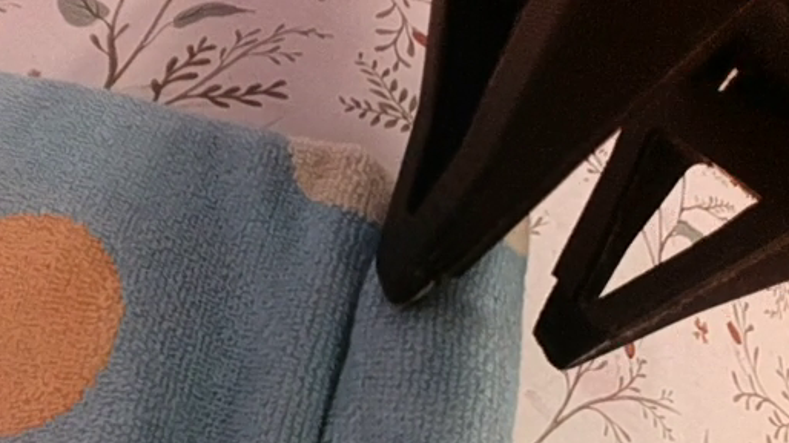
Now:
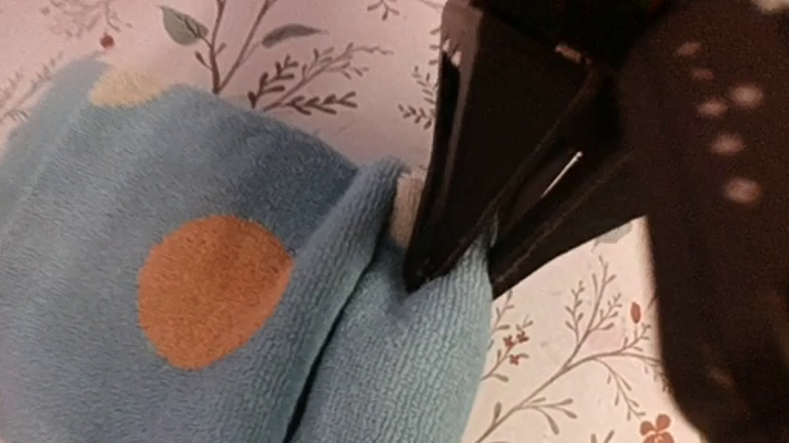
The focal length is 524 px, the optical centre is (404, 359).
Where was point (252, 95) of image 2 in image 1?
[156, 84]
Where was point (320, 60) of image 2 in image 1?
[242, 43]
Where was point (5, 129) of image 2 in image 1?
out of view
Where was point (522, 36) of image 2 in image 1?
moved
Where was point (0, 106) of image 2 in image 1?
out of view
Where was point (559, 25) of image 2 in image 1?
moved
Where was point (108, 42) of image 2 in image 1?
out of view
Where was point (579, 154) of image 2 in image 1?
moved
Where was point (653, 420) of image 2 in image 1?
out of view
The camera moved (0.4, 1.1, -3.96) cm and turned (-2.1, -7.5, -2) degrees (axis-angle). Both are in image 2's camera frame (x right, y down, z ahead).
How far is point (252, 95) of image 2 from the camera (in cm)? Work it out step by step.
Same point in image 1: (156, 84)
Lens distortion: too large to triangulate
Depth by eye ≈ 16.7 cm
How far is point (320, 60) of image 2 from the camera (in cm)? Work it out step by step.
Same point in image 1: (242, 43)
Lens distortion: too large to triangulate
Depth by eye ≈ 17.9 cm
